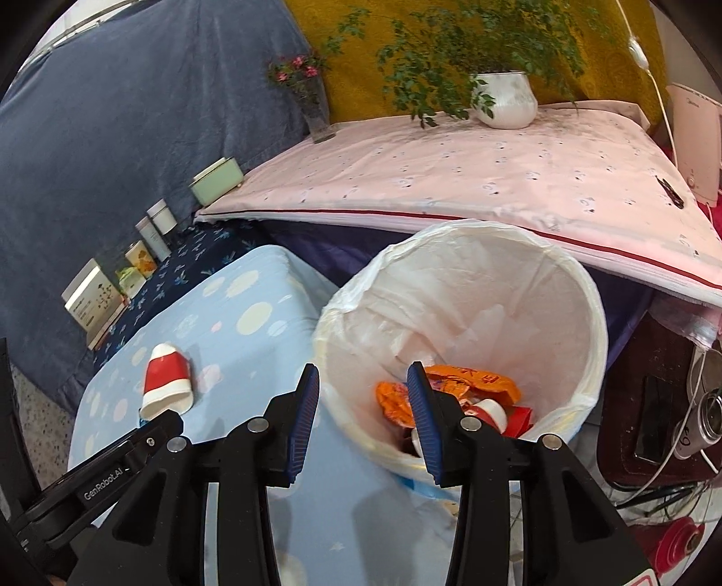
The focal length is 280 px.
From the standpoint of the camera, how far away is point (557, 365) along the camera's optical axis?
0.776 feet

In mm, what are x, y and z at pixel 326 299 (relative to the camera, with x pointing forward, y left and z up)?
(466, 61, 6)

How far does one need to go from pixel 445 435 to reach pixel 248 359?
0.831 feet

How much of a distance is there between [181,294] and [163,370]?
1.661 feet

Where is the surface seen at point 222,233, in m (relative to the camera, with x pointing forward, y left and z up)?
(0.770, 0.433, 0.217)

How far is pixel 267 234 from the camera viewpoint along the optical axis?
85.5 centimetres

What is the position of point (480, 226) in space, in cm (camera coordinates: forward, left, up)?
(26.6, -12.3, 7.9)

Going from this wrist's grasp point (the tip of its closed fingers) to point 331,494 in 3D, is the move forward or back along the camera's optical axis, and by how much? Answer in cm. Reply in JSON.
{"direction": "forward", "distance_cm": 3.0}

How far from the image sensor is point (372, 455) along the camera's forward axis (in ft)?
0.521

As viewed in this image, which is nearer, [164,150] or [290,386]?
[290,386]

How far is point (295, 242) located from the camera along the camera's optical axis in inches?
33.15

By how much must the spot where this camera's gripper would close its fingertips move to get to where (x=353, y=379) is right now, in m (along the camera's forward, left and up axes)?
(0.125, 0.010, -0.034)

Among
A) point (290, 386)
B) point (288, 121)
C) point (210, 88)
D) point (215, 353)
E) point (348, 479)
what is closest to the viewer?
point (348, 479)

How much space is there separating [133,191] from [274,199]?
0.718 meters

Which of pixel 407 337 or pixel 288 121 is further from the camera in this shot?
pixel 288 121

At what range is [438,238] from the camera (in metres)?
0.297

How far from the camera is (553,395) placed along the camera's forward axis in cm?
22.8

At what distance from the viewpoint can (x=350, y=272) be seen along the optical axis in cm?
79.1

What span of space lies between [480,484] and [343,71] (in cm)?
122.7

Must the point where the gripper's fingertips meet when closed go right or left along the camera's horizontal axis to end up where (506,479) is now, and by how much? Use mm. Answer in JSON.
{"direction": "right", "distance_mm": 35}

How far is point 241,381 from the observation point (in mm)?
262

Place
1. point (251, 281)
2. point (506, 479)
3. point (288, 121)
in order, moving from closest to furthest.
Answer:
point (506, 479)
point (251, 281)
point (288, 121)

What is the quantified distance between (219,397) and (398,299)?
229mm

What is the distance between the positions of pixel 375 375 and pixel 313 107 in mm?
1085

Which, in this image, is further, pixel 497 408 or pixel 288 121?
pixel 288 121

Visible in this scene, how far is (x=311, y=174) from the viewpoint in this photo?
0.614m

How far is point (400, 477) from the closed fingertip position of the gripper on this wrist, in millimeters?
96
